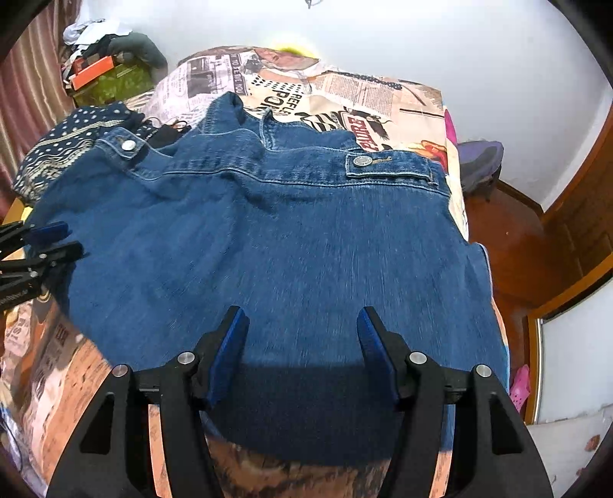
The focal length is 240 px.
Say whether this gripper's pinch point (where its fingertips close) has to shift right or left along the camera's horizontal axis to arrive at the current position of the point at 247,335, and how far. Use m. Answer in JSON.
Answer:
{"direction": "left", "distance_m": 0.030}

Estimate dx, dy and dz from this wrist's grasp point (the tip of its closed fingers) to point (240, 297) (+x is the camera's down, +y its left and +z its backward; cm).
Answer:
(-1.0, 3.7, -1.2)

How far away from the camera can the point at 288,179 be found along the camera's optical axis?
0.187m

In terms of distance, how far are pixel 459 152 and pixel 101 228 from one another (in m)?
1.431

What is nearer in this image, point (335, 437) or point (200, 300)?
point (335, 437)

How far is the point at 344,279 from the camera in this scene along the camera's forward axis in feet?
0.478

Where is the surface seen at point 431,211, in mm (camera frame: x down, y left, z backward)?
(-35, -108, -170)

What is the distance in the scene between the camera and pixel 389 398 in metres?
0.064

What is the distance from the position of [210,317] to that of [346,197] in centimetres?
13.2

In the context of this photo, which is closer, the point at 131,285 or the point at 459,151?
the point at 131,285

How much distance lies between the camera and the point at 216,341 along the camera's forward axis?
0.277ft

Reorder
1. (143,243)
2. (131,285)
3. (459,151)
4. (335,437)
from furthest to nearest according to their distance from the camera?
1. (459,151)
2. (143,243)
3. (131,285)
4. (335,437)

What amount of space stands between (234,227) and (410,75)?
4.421ft

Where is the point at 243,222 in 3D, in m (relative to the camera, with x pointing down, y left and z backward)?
(-0.024, 0.042, -0.176)

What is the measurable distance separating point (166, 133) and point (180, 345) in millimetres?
347

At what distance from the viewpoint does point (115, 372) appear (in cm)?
5.7

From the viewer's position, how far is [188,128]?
33.1 centimetres

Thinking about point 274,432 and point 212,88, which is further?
point 212,88

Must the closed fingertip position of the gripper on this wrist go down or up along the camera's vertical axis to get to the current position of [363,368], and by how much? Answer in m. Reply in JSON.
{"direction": "down", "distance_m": 0.025}

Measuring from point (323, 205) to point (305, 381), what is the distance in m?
0.126

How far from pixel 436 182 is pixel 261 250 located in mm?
158

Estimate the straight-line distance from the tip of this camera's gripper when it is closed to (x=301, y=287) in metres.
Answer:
0.022

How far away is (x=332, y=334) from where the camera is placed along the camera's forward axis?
12.6 centimetres

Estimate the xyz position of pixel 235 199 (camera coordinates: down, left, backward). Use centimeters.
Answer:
(-4.5, 5.2, -18.5)

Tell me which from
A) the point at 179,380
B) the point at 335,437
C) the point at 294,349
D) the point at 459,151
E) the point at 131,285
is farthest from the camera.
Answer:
the point at 459,151

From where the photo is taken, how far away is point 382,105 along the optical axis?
0.441 m

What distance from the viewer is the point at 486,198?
114.3cm
